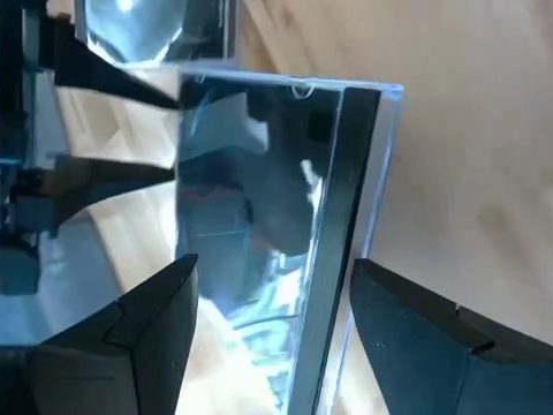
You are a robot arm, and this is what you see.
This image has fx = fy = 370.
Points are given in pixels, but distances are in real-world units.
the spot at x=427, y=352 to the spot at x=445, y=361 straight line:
0.2 inches
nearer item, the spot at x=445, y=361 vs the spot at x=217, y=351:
the spot at x=445, y=361
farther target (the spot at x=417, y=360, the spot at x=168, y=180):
the spot at x=168, y=180
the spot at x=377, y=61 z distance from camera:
6.3 inches
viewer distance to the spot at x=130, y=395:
2.3 inches
